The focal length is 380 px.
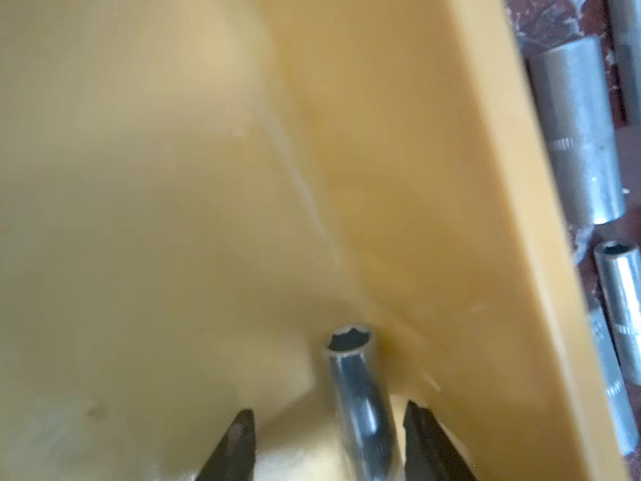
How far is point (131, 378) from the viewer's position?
9.5 centimetres

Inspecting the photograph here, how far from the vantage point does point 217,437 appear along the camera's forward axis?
4.04 inches

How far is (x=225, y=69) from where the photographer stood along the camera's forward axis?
0.282 feet

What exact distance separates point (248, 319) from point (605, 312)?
0.12 metres

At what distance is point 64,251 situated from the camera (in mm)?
87

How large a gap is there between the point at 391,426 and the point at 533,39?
110 millimetres

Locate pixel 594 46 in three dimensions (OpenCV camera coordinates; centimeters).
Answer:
(7.2, -4.8, 9.4)

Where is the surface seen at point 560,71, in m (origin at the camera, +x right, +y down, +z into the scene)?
(0.064, -0.042, 0.096)

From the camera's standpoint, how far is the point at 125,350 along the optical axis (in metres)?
0.09

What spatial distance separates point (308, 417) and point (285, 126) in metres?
0.07

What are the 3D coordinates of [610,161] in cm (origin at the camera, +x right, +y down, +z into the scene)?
(8.2, -2.1, 10.2)

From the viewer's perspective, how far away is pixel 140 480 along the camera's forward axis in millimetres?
101

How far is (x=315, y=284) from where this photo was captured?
0.330ft

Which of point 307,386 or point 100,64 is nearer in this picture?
point 100,64

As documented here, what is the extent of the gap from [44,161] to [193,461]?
77 millimetres

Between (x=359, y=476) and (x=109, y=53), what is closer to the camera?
(x=109, y=53)

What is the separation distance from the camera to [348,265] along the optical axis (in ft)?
0.33

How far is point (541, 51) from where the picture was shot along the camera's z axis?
10.8cm

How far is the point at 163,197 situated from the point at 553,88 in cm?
10.5

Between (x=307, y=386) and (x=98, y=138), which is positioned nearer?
(x=98, y=138)

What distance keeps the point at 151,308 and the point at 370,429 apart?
60 mm
